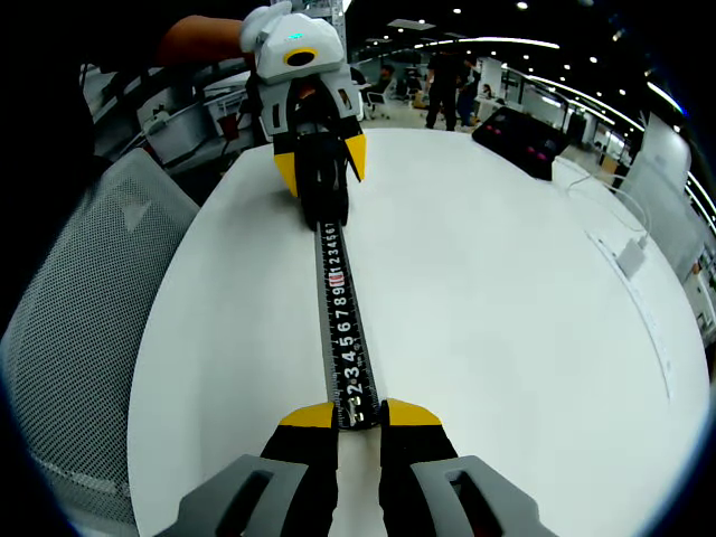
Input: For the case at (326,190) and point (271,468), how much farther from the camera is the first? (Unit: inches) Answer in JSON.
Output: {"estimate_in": 6.2}
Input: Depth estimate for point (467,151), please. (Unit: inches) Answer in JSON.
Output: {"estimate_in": 14.7}
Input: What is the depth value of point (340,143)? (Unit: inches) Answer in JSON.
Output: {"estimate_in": 8.0}
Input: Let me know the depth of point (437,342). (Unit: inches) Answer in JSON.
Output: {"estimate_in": 5.9}
